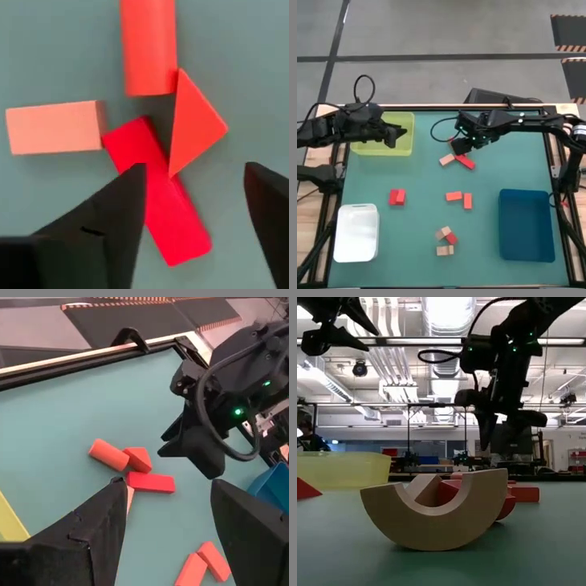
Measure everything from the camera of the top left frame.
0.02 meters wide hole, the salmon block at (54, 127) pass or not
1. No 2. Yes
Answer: 1
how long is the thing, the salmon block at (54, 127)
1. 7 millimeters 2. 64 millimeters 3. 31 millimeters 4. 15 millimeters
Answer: 2
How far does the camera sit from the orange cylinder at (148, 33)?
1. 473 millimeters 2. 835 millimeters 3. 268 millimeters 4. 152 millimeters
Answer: 4
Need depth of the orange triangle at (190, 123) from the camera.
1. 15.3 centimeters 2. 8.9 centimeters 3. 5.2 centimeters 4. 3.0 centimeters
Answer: 1
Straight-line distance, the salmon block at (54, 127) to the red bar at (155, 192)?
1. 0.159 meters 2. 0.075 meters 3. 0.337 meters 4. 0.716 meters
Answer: 2
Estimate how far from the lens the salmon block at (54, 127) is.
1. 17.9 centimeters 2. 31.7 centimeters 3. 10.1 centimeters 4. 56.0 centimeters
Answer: 1
